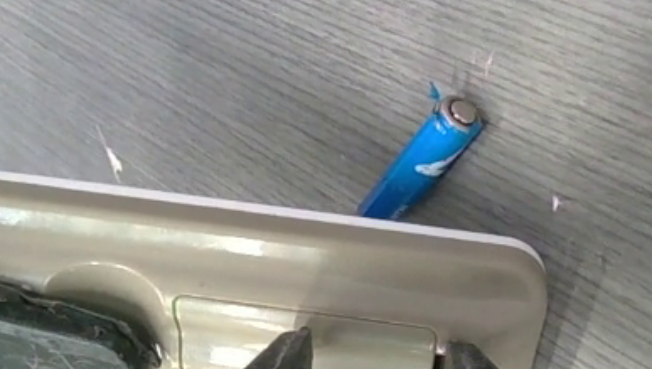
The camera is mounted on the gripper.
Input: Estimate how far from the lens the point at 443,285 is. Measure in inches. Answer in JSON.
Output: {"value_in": 5.7}
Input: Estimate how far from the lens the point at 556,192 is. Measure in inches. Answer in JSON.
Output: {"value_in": 5.9}
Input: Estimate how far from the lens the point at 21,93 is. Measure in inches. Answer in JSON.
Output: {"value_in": 13.7}
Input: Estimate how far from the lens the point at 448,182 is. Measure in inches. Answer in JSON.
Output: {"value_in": 6.8}
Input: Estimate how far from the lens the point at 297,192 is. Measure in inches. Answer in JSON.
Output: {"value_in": 8.5}
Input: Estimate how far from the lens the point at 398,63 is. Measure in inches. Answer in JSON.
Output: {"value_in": 6.8}
